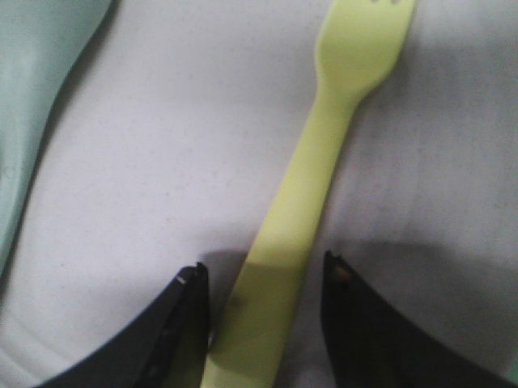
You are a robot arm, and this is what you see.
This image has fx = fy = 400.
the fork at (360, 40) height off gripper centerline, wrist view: Up: 6.9 cm
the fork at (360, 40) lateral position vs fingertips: Right: 2.9 cm
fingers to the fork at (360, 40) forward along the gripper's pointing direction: 3.4 cm
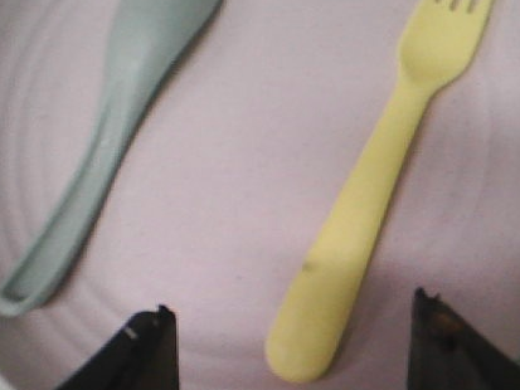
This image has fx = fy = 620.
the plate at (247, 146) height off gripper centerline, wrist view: Up: 0.5 cm
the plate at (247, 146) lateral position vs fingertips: Left: 1.5 cm
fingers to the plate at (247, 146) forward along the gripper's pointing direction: 11.6 cm
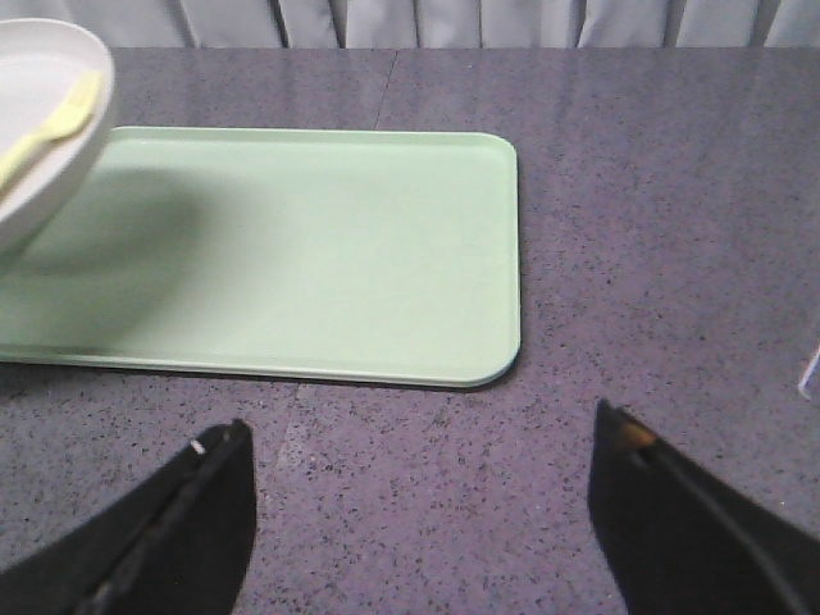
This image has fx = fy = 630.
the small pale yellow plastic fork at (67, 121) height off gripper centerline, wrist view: Up: 3.6 cm
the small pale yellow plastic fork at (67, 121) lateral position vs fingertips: Left: 19.5 cm
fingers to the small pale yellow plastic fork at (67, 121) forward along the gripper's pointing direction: 26.8 cm
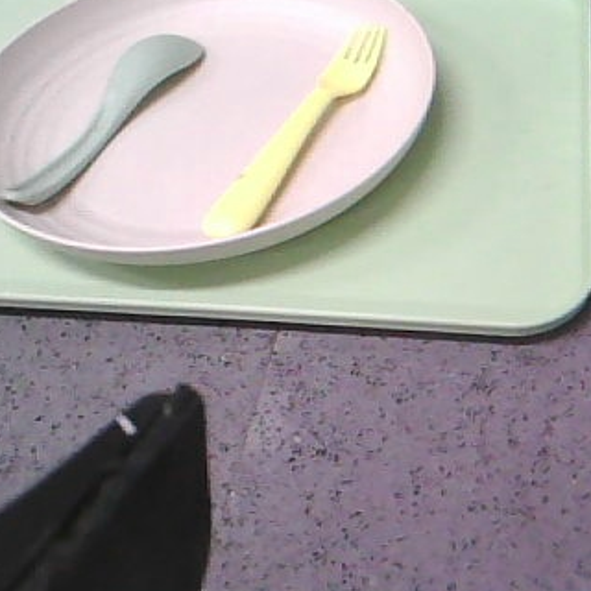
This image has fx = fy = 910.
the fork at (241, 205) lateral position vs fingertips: Left: 8.7 cm
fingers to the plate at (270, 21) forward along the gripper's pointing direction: 41.6 cm
